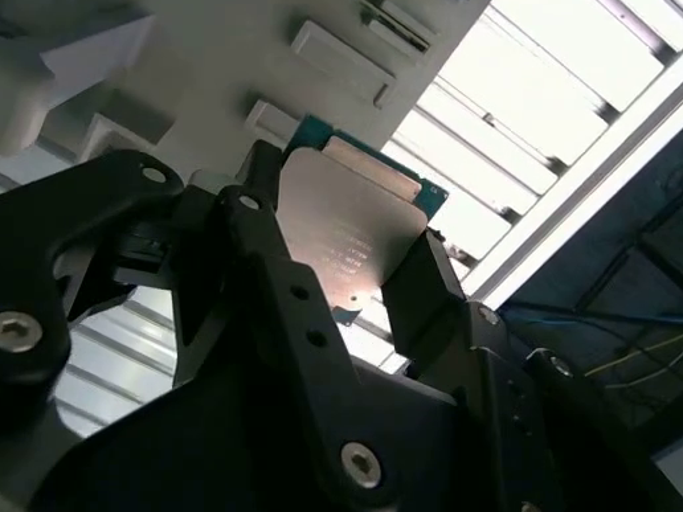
> Is the cpu @ (x=350, y=225) in excess of 200 mm from the lens? True or false?
False.
> Find the distance between point (x=448, y=82) and the cpu @ (x=350, y=225).
About 182 mm.
> What's the straight distance from point (x=670, y=128) over to point (x=135, y=442)?
About 339 mm.
> Which of point (x=180, y=392) or point (x=448, y=82) is the shorter distance from the camera?
Point (x=180, y=392).
> How far off is point (x=670, y=128) from whoever took this picture?
About 307 mm.
> Work out how far point (x=667, y=427) is from the camera's viewpoint.
About 1261 mm.
> Let me know the depth of point (x=682, y=135).
About 1177 mm.
